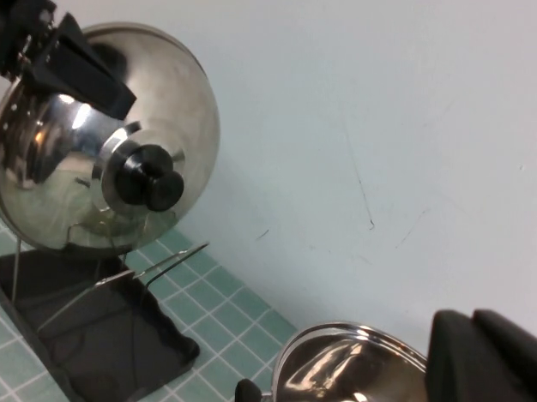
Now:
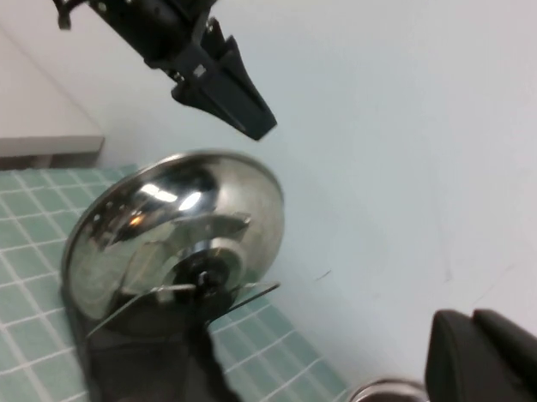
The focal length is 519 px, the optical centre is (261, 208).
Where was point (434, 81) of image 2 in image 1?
[342, 44]
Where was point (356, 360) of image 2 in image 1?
[300, 308]
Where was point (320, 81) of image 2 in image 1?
[239, 49]
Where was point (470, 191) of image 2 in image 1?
[384, 147]
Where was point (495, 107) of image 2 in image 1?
[398, 67]
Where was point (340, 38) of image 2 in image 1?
[252, 4]
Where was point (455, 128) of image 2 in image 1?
[365, 88]
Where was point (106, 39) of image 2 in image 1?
hidden
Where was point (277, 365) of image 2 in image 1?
[227, 322]
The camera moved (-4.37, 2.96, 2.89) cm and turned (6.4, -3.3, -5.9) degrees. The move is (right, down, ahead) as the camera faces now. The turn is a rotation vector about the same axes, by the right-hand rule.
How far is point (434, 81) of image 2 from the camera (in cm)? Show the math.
Match in image 1: (342, 44)
Lens distortion: small
Corrected for the turn = (342, 44) rotated by (-6.4, 3.3, 5.9) degrees = (384, 115)
Shift in x = 384 − 434 = -50 px
Pixels from centre = 384 − 261 = 123 px
Depth = (focal length × move right − pixels from centre × move ahead) / shift = (519 × (-4.37) − 123 × 2.89) / (-50) = (-2268.03 − 355.47) / (-50) = -2623.5 / (-50) = 52.5 cm
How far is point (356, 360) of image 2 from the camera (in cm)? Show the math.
Match in image 1: (300, 308)
Lens distortion: small
Corrected for the turn = (300, 308) rotated by (-6.4, 3.3, 5.9) degrees = (318, 376)
Shift in x = 318 − 356 = -38 px
Pixels from centre = 318 − 261 = 57 px
Depth = (focal length × move right − pixels from centre × move ahead) / shift = (519 × (-4.37) − 57 × 2.89) / (-38) = (-2268.03 − 164.73) / (-38) = -2432.76 / (-38) = 64.0 cm
